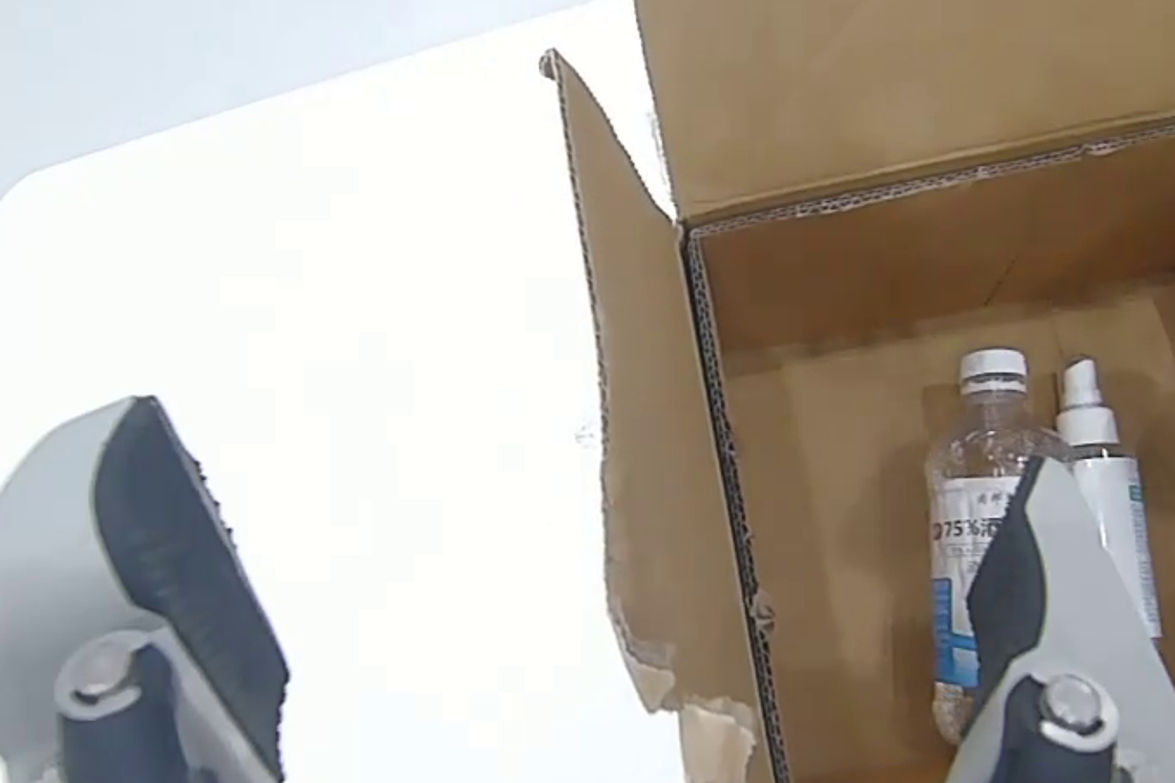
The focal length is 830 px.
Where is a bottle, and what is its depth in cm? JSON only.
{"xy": [1110, 475], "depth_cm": 37.3}
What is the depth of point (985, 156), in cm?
30.0
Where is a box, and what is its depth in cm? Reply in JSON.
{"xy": [1009, 51], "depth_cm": 27.8}
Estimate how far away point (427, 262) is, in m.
0.51
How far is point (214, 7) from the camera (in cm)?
136.5
